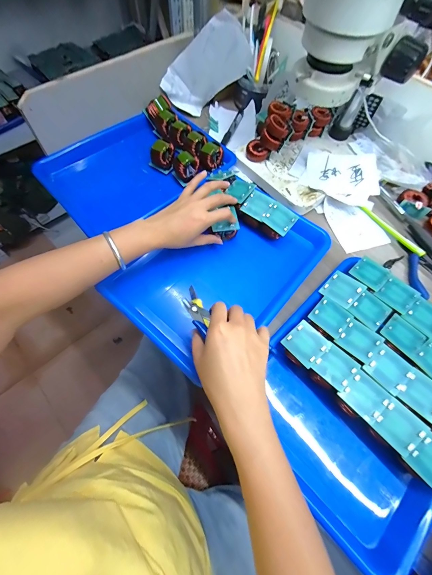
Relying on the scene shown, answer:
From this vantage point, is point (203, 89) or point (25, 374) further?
point (25, 374)

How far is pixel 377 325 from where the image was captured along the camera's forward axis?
1.135 ft

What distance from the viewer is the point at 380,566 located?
0.256 metres

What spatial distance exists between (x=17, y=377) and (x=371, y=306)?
4.168 feet

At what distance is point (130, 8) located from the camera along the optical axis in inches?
46.59

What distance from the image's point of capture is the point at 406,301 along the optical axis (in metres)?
0.364

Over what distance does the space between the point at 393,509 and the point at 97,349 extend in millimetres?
1077

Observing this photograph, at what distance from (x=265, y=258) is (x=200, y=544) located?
0.421 m

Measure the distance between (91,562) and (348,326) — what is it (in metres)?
0.352

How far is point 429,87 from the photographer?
1.576 ft

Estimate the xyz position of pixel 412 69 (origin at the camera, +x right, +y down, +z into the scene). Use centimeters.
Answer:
(30.8, -34.2, 40.2)

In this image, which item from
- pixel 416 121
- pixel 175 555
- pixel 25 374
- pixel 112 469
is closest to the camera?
pixel 175 555

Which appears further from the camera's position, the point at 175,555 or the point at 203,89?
the point at 203,89

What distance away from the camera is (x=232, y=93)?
64.9 centimetres

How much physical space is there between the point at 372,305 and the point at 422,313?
0.071 m

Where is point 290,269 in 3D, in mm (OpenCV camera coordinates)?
(128, -30, 431)

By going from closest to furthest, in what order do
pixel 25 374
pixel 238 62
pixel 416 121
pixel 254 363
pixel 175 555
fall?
pixel 254 363, pixel 175 555, pixel 416 121, pixel 238 62, pixel 25 374

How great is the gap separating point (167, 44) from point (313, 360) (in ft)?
2.113

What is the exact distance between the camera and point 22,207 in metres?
1.167

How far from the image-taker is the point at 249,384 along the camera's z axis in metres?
0.237

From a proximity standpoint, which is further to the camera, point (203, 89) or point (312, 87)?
point (203, 89)

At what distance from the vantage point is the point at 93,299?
1147 mm

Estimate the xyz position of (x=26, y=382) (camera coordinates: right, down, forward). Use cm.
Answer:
(-78.2, 39.2, 101.4)
